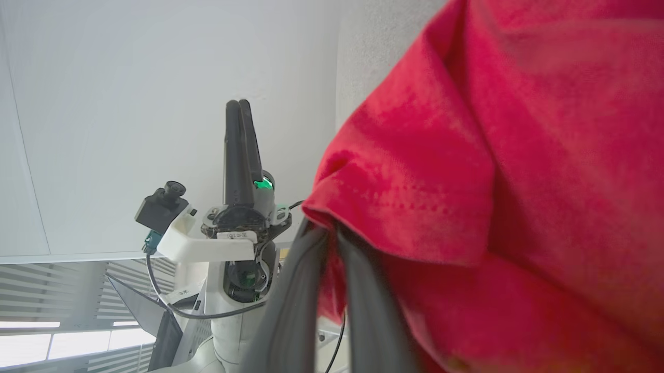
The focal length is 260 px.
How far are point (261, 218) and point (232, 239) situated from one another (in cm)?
3.4

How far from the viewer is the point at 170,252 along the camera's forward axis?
0.205 meters

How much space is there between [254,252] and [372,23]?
0.930ft

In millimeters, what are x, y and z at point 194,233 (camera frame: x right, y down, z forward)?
(-115, 42, 211)

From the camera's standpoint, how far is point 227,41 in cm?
55.3

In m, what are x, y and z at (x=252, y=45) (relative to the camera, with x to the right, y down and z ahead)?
(-0.176, -0.310, 0.567)

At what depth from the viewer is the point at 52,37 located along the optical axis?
0.477m

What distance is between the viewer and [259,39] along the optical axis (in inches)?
22.32

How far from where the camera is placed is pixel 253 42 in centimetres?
56.6

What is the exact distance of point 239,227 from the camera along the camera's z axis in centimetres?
22.1

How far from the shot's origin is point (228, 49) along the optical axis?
0.558 m

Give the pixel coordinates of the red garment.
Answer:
(493, 181)

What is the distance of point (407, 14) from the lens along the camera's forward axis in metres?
0.215
